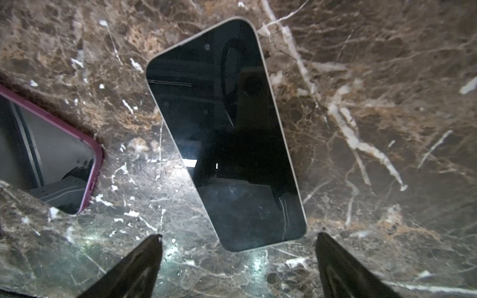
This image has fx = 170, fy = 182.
how far to the phone at (207, 77) from gripper tips in each direction
left 0.7 inches; up 3.1 inches; forward 2.0 inches
